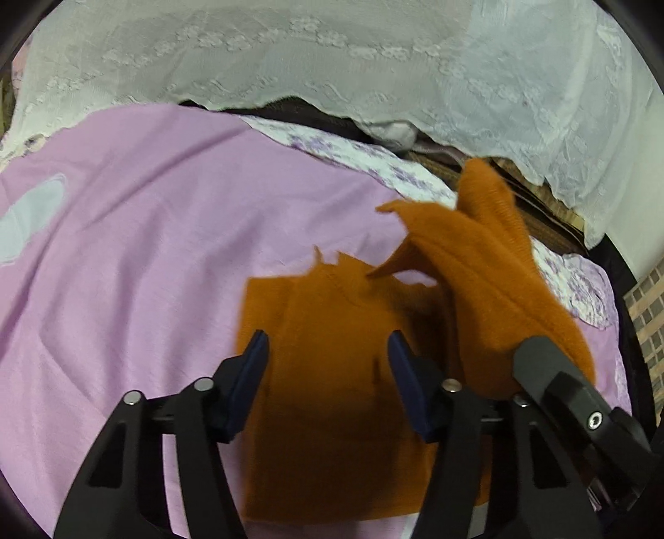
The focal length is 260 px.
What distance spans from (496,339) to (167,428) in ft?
0.428

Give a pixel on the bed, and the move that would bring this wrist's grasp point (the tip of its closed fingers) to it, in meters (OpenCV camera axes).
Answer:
(145, 249), offset (-0.152, -0.054, 0.041)

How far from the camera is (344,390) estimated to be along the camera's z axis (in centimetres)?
14.7

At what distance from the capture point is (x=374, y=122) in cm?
41.2

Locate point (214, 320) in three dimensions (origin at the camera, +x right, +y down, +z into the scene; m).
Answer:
(-0.079, 0.033, 0.160)

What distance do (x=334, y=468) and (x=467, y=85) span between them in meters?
0.547

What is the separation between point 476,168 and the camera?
0.103 metres

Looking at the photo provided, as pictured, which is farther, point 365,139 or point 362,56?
point 365,139

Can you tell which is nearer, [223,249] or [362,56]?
[223,249]

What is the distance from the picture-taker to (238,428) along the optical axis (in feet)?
0.231

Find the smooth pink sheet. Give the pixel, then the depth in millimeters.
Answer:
[125,311], 138 millimeters

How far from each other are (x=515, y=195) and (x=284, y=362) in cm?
59.6

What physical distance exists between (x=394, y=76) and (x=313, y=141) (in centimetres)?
20.6

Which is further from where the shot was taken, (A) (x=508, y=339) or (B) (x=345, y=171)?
(B) (x=345, y=171)

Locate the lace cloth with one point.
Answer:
(332, 54)

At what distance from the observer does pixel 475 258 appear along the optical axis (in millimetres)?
101

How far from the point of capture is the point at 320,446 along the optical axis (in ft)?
0.403

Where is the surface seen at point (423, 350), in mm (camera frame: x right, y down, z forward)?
(72, 60, 178)

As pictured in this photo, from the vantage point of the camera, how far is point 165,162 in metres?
0.229

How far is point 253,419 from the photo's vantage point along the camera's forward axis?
12.5 centimetres

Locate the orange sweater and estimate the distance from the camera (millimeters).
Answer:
(332, 373), 152 millimeters
